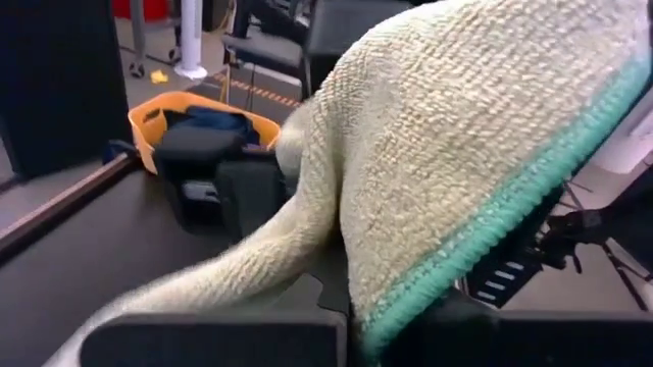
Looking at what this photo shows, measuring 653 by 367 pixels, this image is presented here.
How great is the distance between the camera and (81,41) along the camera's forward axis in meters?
1.458

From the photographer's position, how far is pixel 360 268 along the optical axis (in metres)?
0.073

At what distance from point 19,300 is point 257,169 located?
50.6cm

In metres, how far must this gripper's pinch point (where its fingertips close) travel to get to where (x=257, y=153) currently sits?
0.074

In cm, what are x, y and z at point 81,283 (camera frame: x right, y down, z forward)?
(-35.9, 14.1, 47.2)

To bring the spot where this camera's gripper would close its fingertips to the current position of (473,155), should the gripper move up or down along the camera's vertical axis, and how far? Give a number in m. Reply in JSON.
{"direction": "up", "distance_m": 0.025}

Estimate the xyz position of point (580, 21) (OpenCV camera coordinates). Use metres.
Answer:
(0.043, -0.028, 0.056)

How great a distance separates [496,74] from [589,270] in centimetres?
294.1

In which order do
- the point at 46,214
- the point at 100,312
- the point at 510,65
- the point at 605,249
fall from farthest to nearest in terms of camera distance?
the point at 605,249 > the point at 46,214 > the point at 100,312 > the point at 510,65

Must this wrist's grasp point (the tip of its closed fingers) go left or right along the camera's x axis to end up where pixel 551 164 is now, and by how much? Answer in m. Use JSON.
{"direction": "right", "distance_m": 0.026}

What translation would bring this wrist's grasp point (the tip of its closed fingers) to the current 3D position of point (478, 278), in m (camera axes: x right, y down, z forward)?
(0.369, 0.216, 0.728)

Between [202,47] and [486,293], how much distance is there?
3517 millimetres

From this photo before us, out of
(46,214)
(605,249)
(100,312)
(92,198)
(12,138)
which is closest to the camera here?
(100,312)

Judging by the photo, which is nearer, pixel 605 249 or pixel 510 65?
pixel 510 65

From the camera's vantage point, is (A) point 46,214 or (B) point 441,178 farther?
(A) point 46,214

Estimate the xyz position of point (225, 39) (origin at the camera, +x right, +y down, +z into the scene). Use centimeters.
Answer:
(-34.1, -48.8, 108.5)

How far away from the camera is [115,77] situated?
164.2 cm

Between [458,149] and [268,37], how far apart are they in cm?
127.5

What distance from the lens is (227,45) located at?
1078 mm

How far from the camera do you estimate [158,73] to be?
284.8 centimetres

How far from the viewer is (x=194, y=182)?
162 millimetres

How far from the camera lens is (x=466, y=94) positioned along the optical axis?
0.204 ft

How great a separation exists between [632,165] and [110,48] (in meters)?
4.726

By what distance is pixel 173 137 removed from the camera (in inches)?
6.12

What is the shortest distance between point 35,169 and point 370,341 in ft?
6.859

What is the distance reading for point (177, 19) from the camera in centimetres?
286.9

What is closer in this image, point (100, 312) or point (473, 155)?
point (473, 155)
